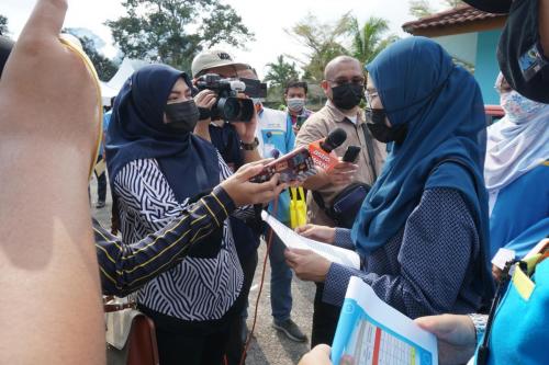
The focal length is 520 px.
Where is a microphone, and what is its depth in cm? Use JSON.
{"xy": [327, 149], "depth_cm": 134.5}
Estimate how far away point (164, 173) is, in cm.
129.5
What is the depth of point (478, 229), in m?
1.080
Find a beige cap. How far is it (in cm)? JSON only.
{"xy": [213, 61], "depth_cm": 202.8}
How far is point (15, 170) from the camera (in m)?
0.575
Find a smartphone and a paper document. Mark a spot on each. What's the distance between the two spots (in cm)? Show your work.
Smartphone: at (289, 167), depth ~ 122.7 cm
Paper document: at (312, 243), depth ~ 128.4 cm
Offset in the image plane ~ 19.8 cm
Depth offset = 128.4 - 122.7 = 5.7 cm
Distance = sqrt(offset in the image plane**2 + depth offset**2) = sqrt(19.8**2 + 5.7**2) = 20.6 cm
